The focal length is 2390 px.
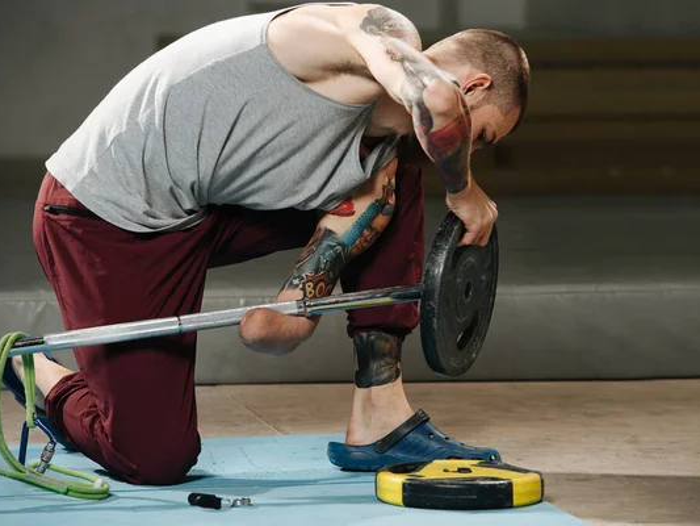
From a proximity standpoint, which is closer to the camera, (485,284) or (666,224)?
(485,284)

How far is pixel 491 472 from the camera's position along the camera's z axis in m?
4.45

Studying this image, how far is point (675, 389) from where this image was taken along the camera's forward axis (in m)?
7.54

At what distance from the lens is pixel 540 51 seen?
855 cm

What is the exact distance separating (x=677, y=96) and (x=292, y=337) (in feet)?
14.0

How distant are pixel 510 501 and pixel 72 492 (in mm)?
884

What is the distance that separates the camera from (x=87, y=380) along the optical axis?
4.96m

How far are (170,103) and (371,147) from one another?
1.59 feet

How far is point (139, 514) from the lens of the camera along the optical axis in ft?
14.1

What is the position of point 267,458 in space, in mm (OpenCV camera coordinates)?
(-187, 441, 5410)

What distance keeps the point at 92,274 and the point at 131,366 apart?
8.0 inches

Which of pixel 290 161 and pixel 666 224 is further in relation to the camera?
pixel 666 224

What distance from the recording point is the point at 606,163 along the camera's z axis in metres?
8.51

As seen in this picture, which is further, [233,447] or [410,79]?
[233,447]

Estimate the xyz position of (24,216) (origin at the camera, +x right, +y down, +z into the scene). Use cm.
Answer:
(-116, -17, 849)

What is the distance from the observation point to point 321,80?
4.56 meters

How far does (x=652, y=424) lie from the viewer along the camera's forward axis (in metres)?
6.27

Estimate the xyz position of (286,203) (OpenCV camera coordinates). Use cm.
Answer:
(-13, -12, 486)

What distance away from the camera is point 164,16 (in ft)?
27.5

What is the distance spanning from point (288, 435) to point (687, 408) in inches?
54.3

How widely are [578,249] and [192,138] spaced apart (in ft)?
12.9

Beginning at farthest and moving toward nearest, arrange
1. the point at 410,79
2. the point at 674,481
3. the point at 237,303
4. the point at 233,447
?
the point at 237,303 → the point at 233,447 → the point at 674,481 → the point at 410,79

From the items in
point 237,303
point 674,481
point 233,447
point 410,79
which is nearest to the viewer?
point 410,79
